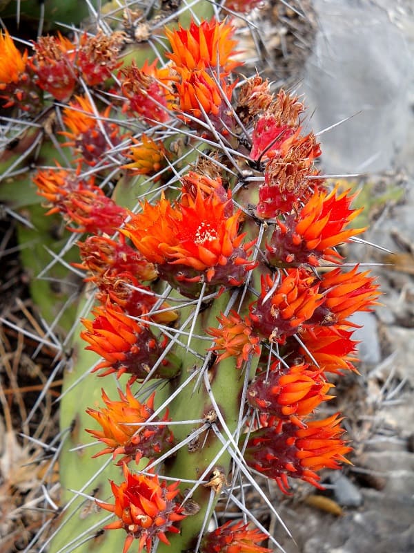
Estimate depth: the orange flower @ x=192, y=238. 31.0 centimeters
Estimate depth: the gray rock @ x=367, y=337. 55.4 centimeters
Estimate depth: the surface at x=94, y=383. 39.3 centimeters
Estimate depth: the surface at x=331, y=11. 68.1 centimeters
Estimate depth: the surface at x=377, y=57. 67.6 centimeters
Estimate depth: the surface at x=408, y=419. 54.6 centimeters
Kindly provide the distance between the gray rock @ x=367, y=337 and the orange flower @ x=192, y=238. 27.2 centimeters
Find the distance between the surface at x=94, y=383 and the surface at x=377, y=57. 40.3 centimeters
